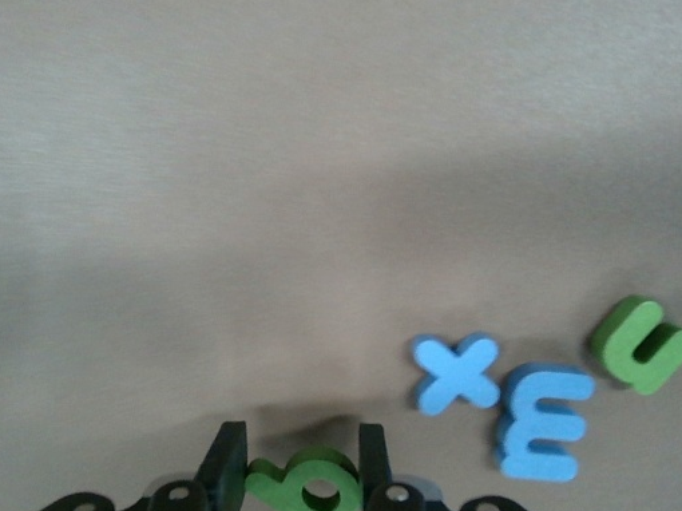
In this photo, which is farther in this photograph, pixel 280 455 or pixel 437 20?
pixel 280 455

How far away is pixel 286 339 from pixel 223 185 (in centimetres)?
5.1

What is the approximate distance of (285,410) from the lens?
0.165 meters

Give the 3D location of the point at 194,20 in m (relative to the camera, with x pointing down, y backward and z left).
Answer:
(-0.066, -0.147, 0.041)

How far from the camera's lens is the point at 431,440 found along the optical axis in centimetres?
16.7

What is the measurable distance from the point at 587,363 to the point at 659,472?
0.154 feet

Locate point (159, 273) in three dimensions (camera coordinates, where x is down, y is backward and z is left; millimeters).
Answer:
(6, -158, 56)

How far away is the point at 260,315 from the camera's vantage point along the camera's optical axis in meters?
0.160

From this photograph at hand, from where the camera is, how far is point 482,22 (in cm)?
14.7

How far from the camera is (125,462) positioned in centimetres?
16.8

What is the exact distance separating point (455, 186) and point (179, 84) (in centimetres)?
8.5

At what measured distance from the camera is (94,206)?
0.507 ft

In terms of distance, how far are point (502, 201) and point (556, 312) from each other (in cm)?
3.9

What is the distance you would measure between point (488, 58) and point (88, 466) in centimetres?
17.9

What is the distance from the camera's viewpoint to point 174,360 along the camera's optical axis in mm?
162

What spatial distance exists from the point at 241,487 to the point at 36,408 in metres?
0.074

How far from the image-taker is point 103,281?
0.519ft

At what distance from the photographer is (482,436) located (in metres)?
0.166

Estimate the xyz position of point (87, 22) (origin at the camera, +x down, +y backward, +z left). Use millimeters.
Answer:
(-66, -147, 71)
